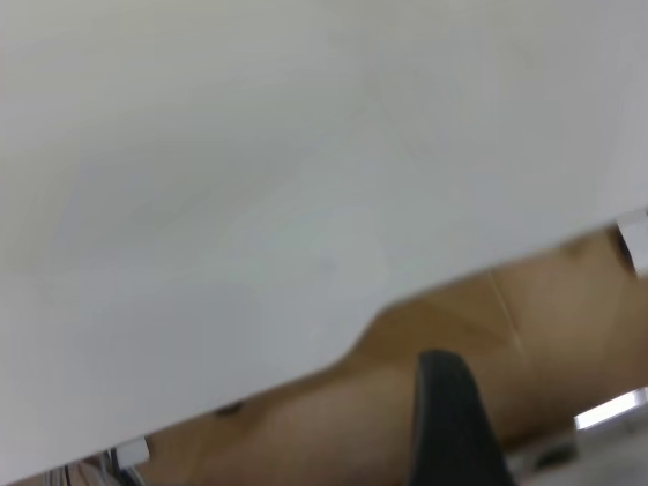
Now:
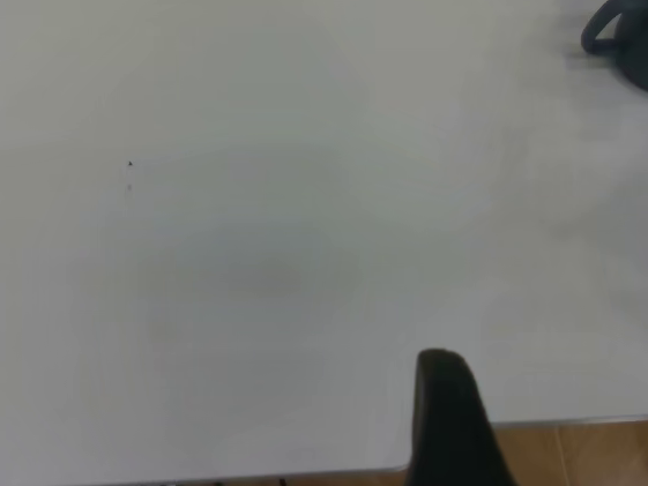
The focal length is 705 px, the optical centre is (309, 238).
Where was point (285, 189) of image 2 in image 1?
[129, 109]
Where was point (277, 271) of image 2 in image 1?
[148, 203]
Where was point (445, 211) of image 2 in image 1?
[307, 88]
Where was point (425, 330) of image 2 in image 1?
[317, 221]
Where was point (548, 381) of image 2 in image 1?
[447, 237]
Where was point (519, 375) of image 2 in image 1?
[418, 240]
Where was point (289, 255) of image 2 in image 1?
[155, 182]
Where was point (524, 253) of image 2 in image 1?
[397, 111]
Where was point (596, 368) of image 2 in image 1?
[490, 211]
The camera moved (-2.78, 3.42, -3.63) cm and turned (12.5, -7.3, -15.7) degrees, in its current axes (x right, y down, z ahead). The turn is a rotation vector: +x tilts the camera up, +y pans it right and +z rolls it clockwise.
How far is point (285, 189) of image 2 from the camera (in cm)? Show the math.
Same point in image 1: (129, 109)
Lens distortion: small
With the camera's turn undone = (129, 109) rotated by (-12.5, 7.3, 15.7) degrees = (243, 234)
Disparity in y = 234 − 189 = 45 px
Pixels from centre = 234 − 238 = -4 px
Depth = (focal length × move down − pixels from centre × move ahead) ÷ disparity = (705 × 3.42 − (-4) × (-3.63)) ÷ 45 = (2411.1 − 14.52) ÷ 45 = 2396.58 ÷ 45 = 53.3 cm
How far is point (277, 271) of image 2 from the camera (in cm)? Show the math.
Same point in image 1: (148, 203)
Lens distortion: small
With the camera's turn undone = (148, 203) rotated by (-12.5, 7.3, 15.7) degrees = (233, 325)
Disparity in y = 325 − 271 = 54 px
Pixels from centre = 325 − 238 = 87 px
Depth = (focal length × move down − pixels from centre × move ahead) ÷ disparity = (705 × 3.42 − 87 × (-3.63)) ÷ 54 = (2411.1 − (-315.81)) ÷ 54 = 2726.91 ÷ 54 = 50.5 cm
